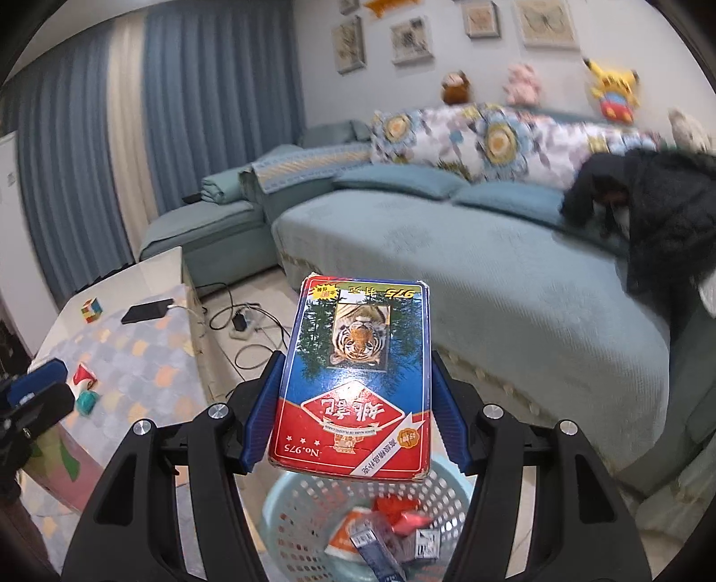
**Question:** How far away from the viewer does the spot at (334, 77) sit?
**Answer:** 67.9 in

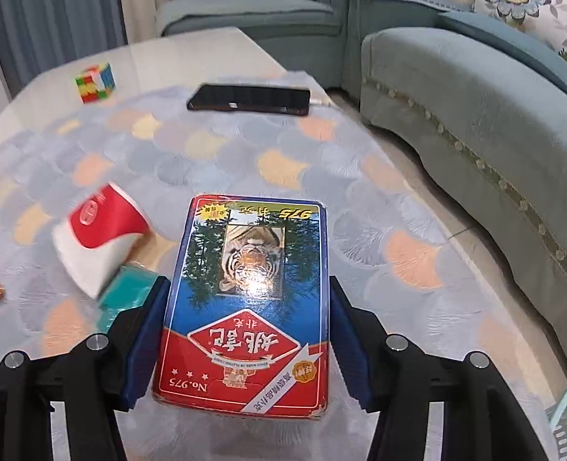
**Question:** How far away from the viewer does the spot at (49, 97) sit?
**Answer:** 18.6 in

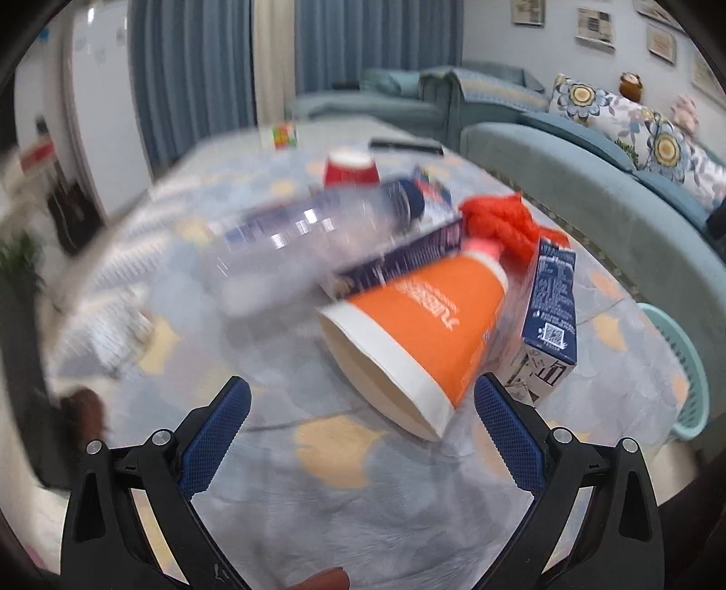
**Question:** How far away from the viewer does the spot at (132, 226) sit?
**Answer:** 14.1 in

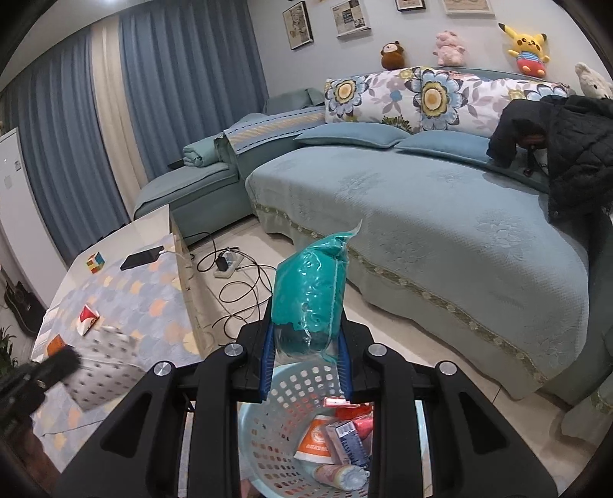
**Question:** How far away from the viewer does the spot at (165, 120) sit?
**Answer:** 69.4 in

